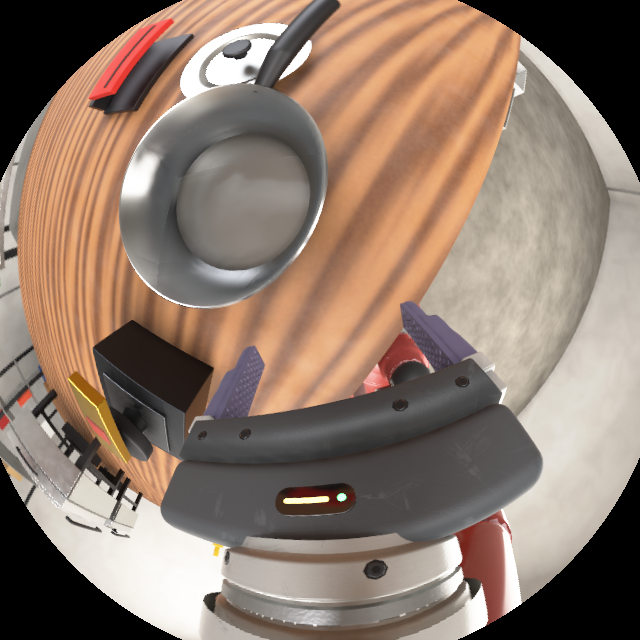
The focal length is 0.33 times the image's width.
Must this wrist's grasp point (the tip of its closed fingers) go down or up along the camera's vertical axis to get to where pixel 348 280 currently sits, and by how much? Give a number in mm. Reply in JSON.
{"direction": "up", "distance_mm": 53}

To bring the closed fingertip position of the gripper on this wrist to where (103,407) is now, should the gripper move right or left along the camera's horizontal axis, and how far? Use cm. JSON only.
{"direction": "left", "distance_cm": 18.4}

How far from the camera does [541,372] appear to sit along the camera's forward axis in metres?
1.36

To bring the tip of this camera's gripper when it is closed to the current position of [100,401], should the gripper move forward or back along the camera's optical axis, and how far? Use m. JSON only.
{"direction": "back", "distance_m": 0.060}

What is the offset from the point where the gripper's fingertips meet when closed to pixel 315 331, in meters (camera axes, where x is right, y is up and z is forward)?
(-0.011, -0.001, 0.085)

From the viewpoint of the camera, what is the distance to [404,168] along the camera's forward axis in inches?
6.46

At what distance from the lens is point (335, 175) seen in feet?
0.56

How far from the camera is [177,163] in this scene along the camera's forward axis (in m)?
0.14

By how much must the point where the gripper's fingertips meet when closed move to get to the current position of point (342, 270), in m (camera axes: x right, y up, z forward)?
(0.017, 0.063, 0.058)

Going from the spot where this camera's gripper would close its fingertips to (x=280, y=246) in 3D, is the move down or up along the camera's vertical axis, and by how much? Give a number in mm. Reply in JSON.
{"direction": "up", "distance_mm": 84}

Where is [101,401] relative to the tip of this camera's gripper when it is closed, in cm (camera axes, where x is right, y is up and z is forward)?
(-18.2, -5.3, -5.9)

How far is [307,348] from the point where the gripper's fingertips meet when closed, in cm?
9.9

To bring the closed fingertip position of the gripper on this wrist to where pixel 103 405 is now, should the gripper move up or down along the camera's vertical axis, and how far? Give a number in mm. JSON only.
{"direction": "down", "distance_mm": 57}

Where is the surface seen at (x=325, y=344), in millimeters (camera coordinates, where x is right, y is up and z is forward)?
(6, -29, 244)

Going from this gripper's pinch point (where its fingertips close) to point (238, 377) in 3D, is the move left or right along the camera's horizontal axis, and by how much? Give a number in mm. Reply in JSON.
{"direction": "left", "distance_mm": 56}

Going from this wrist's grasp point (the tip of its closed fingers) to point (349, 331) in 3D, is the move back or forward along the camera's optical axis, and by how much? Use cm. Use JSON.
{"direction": "forward", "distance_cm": 8.5}

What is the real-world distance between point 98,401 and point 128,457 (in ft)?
0.40

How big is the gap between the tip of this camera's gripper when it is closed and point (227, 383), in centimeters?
7.7
